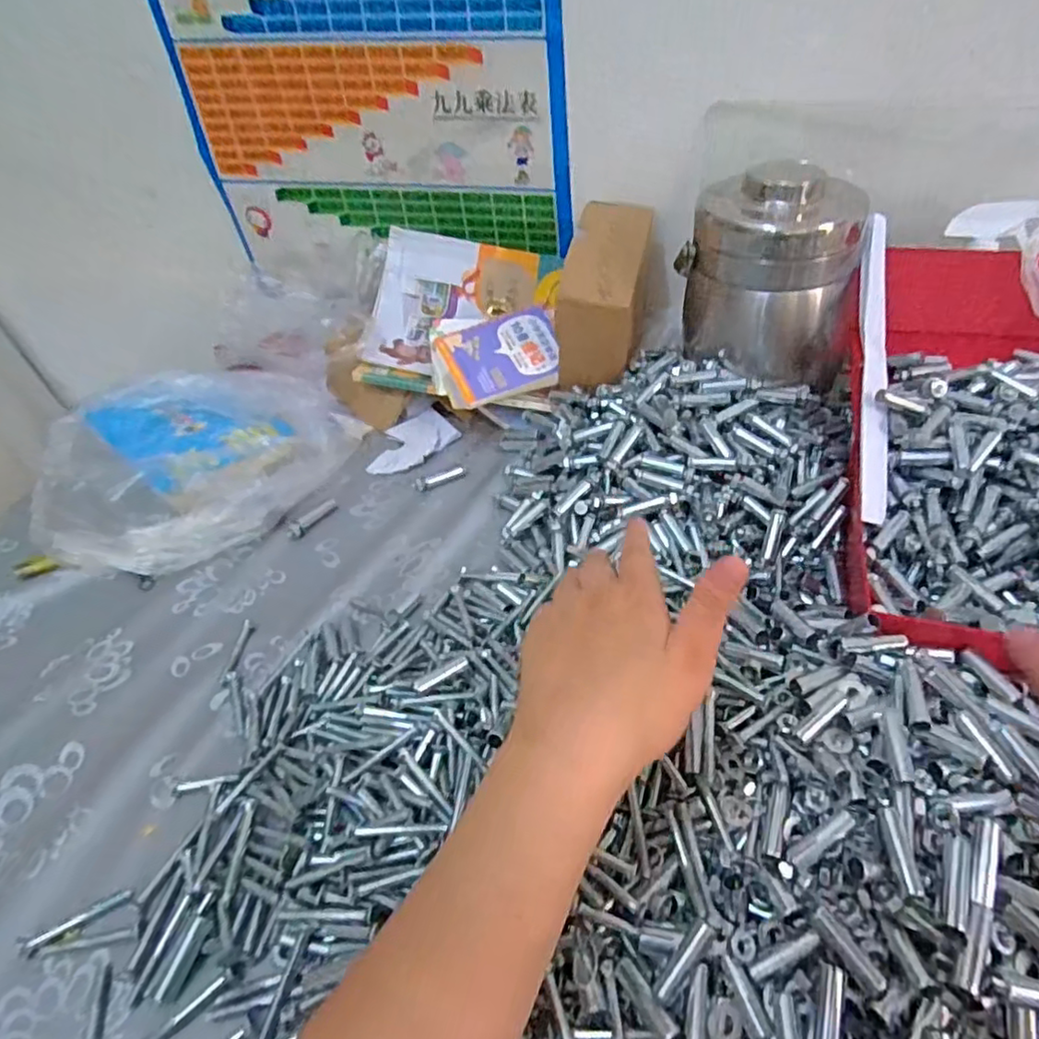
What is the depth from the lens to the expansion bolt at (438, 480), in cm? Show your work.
Opposite edges: (416, 487), (467, 469)
True span across the view ≈ 5.4 cm
Apparent span = sqrt((467 - 416)^2 + (487 - 469)^2) = 54 px
Focal length ≈ 650 px
Distance = focal length * true span / apparent span = 650 * 5.4 / 54 = 65.0 cm
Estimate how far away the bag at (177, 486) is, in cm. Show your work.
Opposite edges: (34, 543), (351, 417)
True span across the view ≈ 35.2 cm
Apparent span = sqrt((351 - 34)^2 + (543 - 417)^2) = 341 px
Distance = focal length * true span / apparent span = 650 * 35.2 / 341 = 67.1 cm
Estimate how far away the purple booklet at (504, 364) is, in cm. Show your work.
Opposite edges: (435, 378), (558, 344)
True span across the view ≈ 13.7 cm
Apparent span = sqrt((558 - 435)^2 + (378 - 344)^2) = 128 px
Distance = focal length * true span / apparent span = 650 * 13.7 / 128 = 69.6 cm
